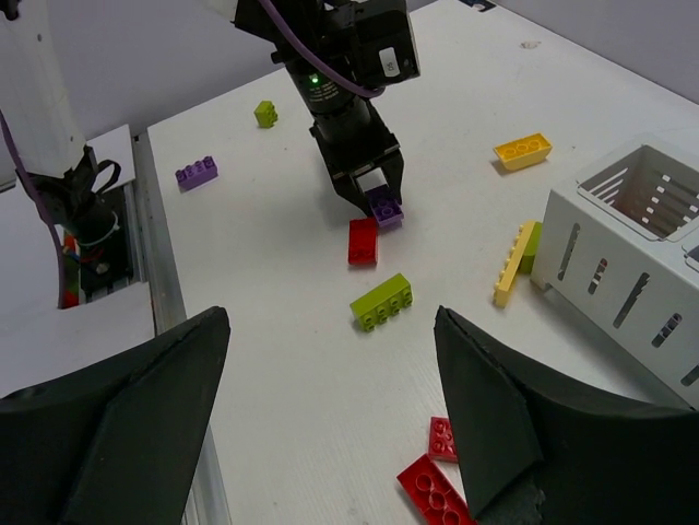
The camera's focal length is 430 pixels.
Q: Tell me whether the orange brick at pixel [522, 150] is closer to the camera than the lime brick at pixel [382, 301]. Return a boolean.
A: False
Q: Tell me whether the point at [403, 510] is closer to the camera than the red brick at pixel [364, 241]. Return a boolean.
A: True
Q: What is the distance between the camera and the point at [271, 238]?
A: Roughly 56.4 cm.
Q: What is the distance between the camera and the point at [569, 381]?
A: Roughly 8.6 cm.
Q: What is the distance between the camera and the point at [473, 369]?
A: Roughly 10.4 cm.
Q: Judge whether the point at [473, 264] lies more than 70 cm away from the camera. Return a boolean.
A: False
